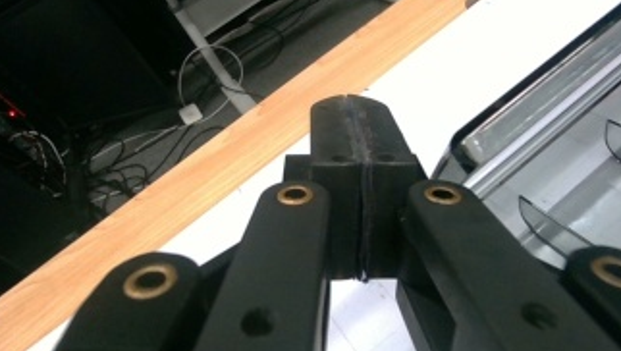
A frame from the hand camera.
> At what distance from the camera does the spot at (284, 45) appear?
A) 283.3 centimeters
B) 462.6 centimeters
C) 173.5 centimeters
C) 173.5 centimeters
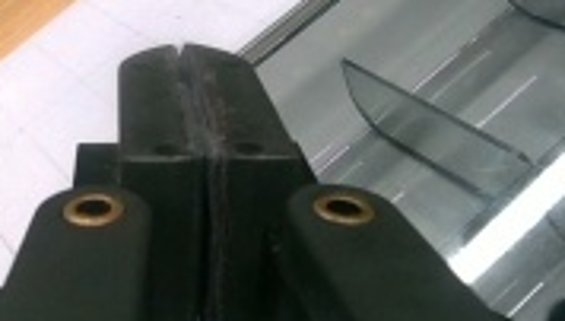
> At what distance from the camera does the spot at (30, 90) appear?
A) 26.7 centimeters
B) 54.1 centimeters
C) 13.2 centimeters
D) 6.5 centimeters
A) 26.7 centimeters
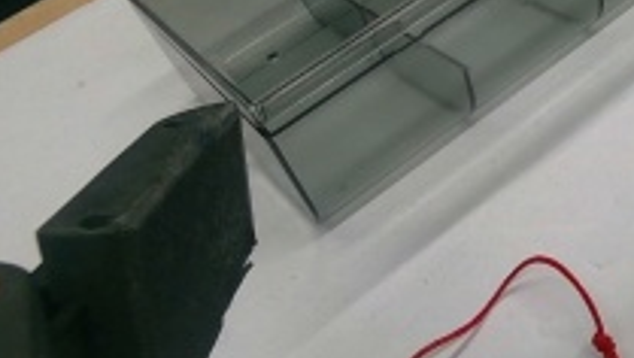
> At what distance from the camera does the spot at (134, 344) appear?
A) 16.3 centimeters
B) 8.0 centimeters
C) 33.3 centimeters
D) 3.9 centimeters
B) 8.0 centimeters
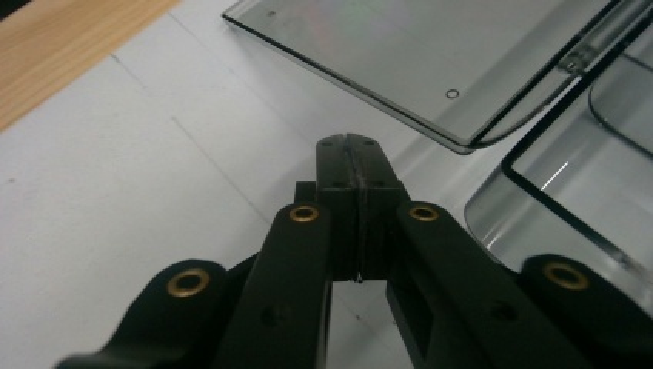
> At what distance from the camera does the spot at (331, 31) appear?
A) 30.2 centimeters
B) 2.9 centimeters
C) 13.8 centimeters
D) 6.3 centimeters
C) 13.8 centimeters
